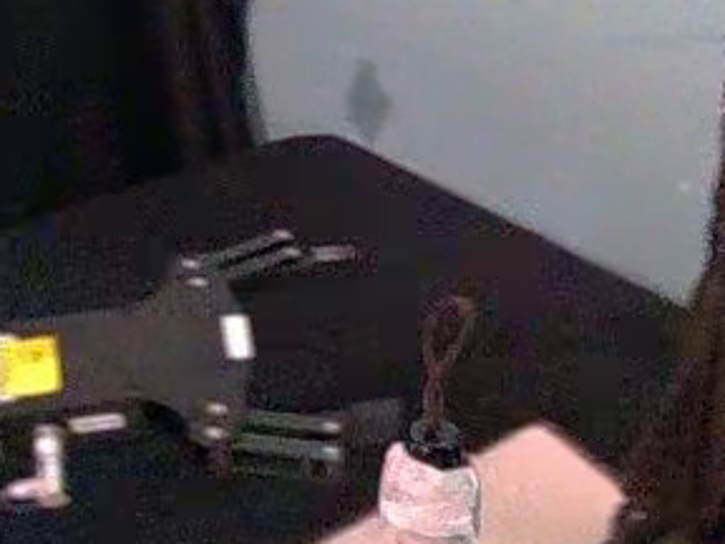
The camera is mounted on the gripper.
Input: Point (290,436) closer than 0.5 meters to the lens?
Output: yes
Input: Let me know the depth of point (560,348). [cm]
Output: That's 57.4 centimeters.
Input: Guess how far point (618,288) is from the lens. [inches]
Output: Depth: 24.6 inches.
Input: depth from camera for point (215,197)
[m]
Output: It's 0.802 meters away.
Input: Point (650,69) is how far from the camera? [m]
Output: Maybe 0.564 meters.
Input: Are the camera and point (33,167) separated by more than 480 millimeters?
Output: yes
